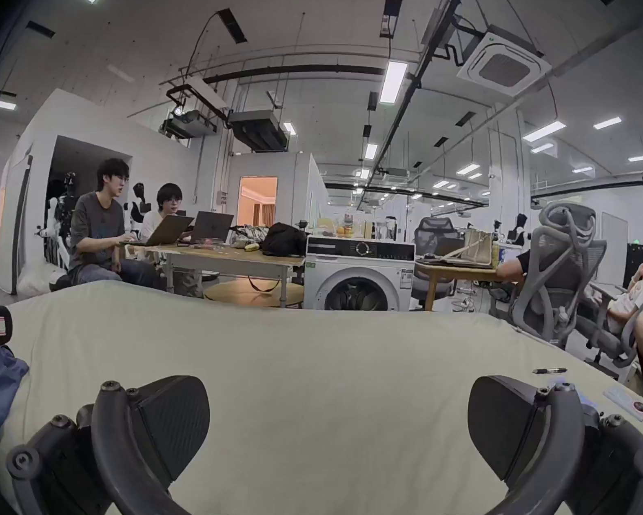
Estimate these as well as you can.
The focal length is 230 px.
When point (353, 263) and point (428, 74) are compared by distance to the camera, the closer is point (353, 263).
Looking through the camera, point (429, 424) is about twenty-seven centimetres away.
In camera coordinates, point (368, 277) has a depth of one hundred twenty centimetres.
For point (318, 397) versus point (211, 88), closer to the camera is point (318, 397).
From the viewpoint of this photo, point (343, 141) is seven hundred forty-seven centimetres away.
